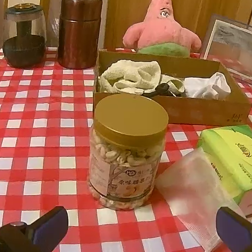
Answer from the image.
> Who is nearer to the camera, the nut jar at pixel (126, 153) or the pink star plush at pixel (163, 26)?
nut jar
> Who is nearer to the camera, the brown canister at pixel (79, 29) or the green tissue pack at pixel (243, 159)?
green tissue pack
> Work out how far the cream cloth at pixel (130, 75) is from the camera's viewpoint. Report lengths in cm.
51.1
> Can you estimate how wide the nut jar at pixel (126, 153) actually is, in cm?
9.2
